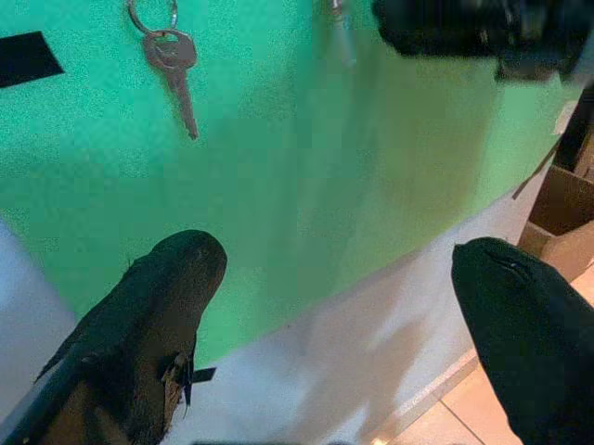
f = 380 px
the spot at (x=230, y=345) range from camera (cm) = 33.3
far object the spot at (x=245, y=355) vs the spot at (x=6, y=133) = spot at (x=245, y=355)
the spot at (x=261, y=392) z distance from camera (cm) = 41.2
